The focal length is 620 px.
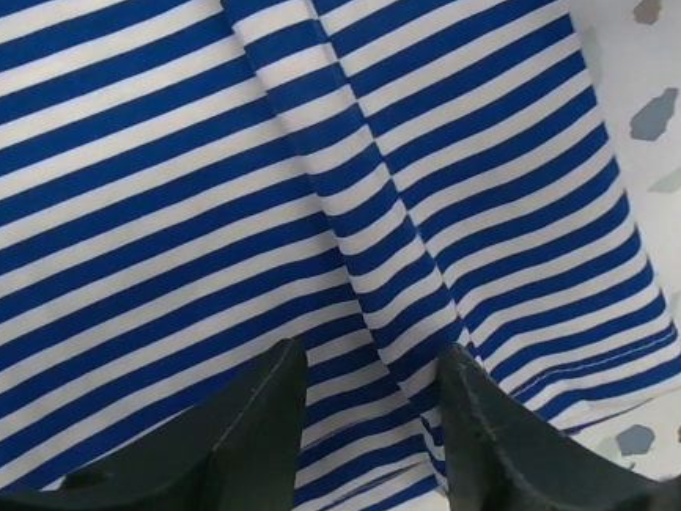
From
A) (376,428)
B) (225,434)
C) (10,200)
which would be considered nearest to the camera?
(225,434)

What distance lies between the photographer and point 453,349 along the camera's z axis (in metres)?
0.133

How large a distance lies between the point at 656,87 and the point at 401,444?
127 millimetres

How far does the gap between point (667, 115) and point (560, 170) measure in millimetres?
49

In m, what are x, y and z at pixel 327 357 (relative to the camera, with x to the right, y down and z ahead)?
(-0.003, 0.027, 0.163)

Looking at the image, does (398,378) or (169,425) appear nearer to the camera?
(169,425)

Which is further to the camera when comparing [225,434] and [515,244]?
[515,244]

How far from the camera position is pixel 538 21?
0.148 meters

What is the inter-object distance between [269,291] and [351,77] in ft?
0.188

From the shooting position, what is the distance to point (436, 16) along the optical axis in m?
0.144

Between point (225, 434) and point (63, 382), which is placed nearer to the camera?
point (225, 434)

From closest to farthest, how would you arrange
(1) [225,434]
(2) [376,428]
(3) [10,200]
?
(1) [225,434], (3) [10,200], (2) [376,428]

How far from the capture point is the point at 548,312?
0.543ft

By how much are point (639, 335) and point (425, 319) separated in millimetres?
69

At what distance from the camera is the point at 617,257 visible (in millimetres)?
162

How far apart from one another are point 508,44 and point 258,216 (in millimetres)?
75

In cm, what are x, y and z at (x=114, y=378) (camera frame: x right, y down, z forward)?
(-5.5, 3.0, 15.7)

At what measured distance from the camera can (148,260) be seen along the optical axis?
0.503ft

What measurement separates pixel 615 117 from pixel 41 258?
15.6 centimetres

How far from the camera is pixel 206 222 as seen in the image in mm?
154

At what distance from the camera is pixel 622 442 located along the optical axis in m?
0.197

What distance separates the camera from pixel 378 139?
0.147 m

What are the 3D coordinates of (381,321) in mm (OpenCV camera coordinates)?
(10, 16, 147)
